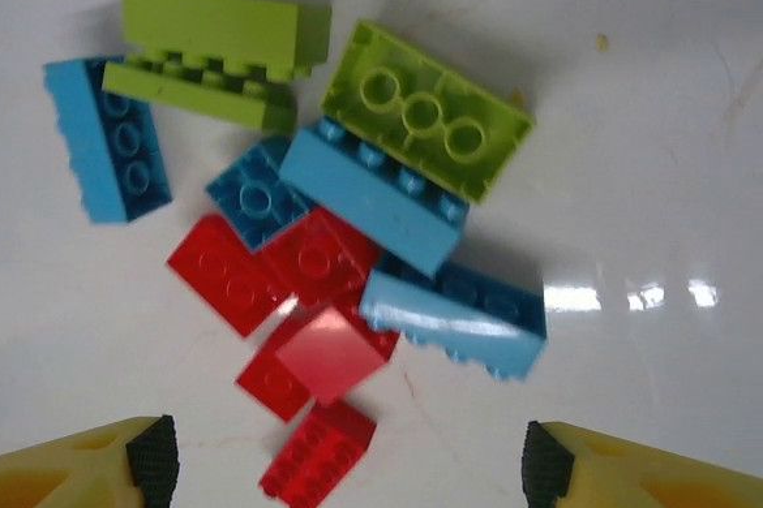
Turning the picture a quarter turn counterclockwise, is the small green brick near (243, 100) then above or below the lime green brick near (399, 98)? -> below
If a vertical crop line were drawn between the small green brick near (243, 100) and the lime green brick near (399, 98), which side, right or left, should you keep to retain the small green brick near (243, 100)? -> left
